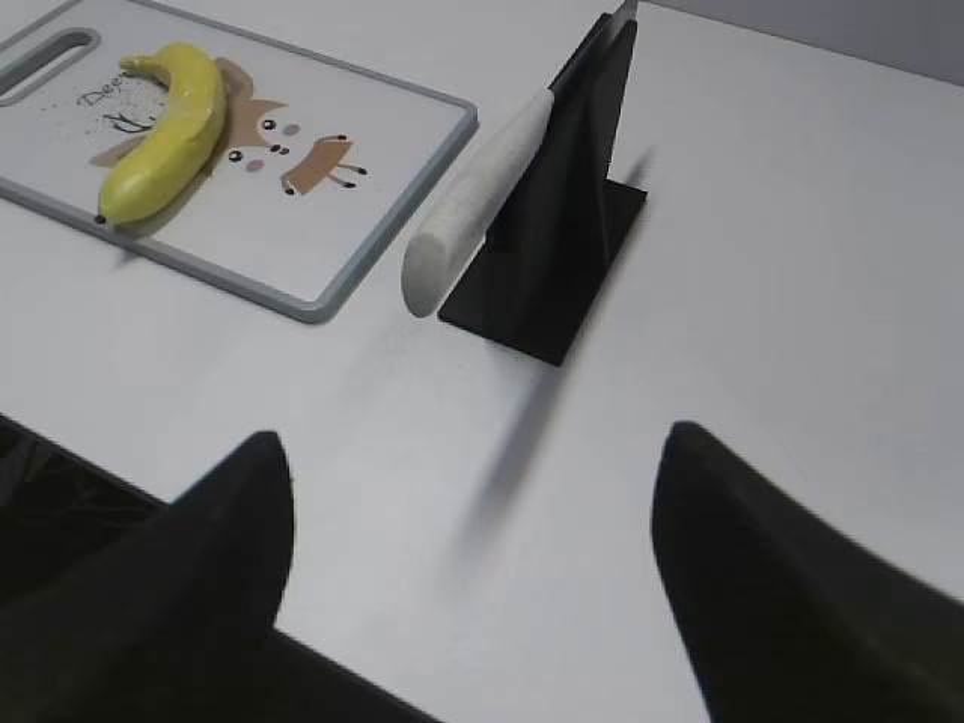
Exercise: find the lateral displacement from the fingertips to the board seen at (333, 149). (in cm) 9.0 cm to the left.
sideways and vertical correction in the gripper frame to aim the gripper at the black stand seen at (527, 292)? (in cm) 3.2 cm to the right / 7.3 cm down.
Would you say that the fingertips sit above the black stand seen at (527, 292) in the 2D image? No.
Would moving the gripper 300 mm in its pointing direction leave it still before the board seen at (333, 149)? Yes.
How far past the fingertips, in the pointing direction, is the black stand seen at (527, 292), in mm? About 276 mm.
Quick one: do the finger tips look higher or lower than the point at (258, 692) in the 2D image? Higher.
